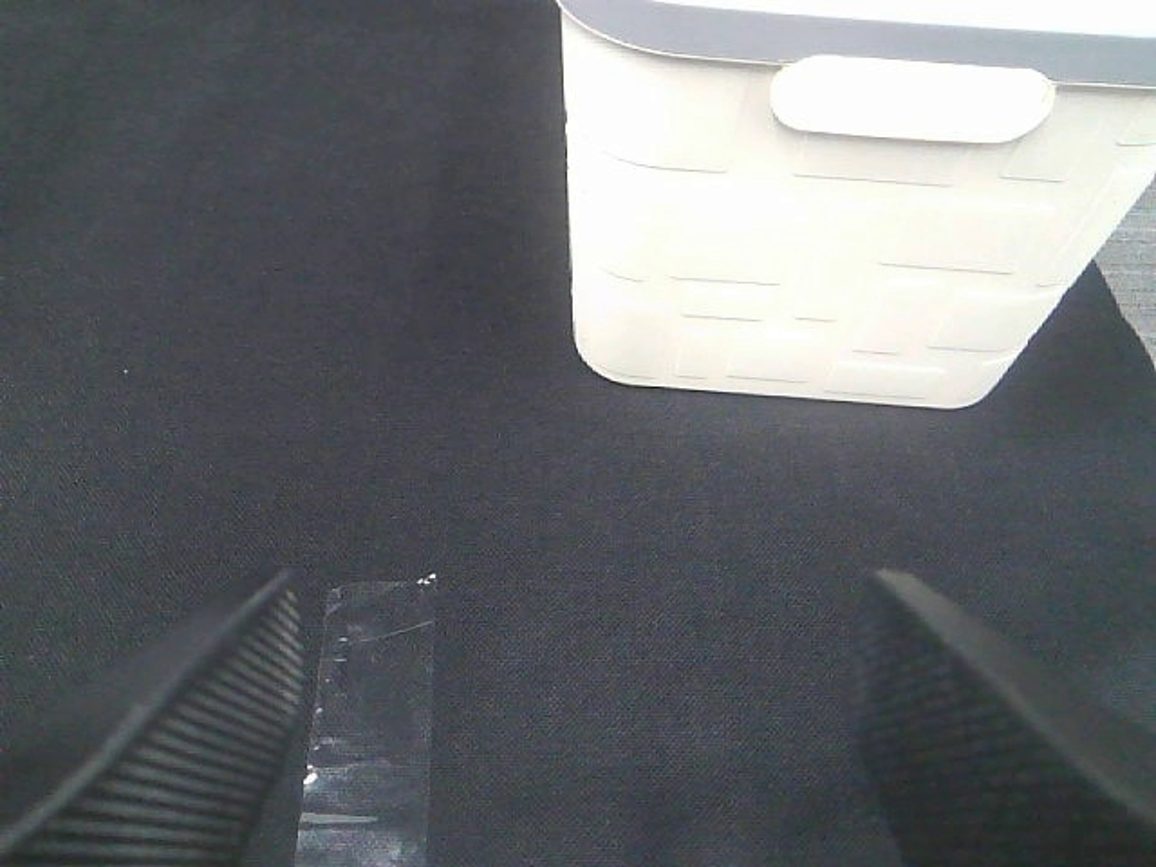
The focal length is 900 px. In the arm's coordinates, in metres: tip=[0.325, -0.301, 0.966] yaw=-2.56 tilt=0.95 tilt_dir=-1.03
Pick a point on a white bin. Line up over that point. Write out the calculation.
White bin: at (822, 201)
Where the gripper would land: below the picture
Gap right in the picture ≈ 0.103 m
Gap up in the picture ≈ 0.212 m
Picture right, in the arm's axes = (cos(yaw), sin(yaw)) = (cos(-2.56), sin(-2.56)) = (-0.836, -0.549)
Picture up, in the arm's axes = (-sin(yaw), cos(yaw)) = (0.549, -0.836)
Move = gap right × picture right + gap up × picture up = 0.103 × (-0.836, -0.549) + 0.212 × (0.549, -0.836) = (0.030, -0.234) m
Goal = tip + move = (0.325, -0.301) + (0.030, -0.234) = (0.355, -0.535) m
Length of the move = √(0.030² + (-0.234)²) = 0.236 m
Lined up before moving (within 0.02 m)? 0.236 ≥ 0.02, so no
